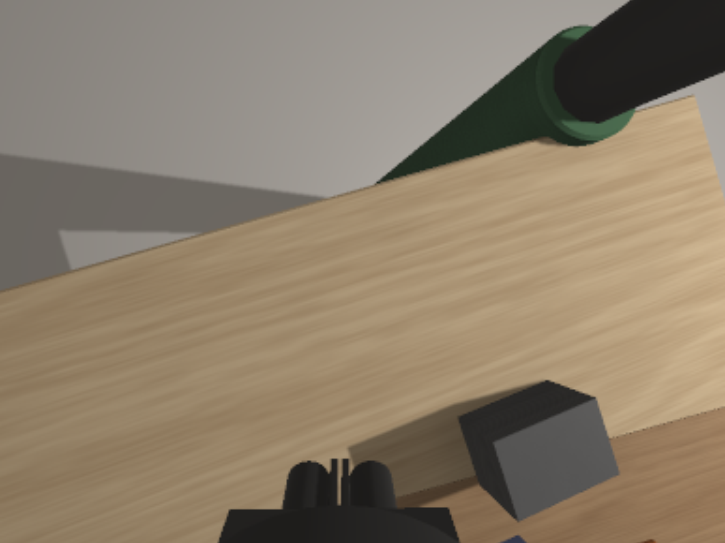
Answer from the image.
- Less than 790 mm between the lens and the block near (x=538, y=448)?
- Yes
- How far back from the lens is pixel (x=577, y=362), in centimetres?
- 39.1 cm.
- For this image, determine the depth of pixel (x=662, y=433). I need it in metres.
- Depth: 0.405 m.
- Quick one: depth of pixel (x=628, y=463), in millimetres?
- 398 mm or so.
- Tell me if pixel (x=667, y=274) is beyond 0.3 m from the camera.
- Yes
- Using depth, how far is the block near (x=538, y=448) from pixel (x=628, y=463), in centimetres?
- About 13.4 cm, straight-line.
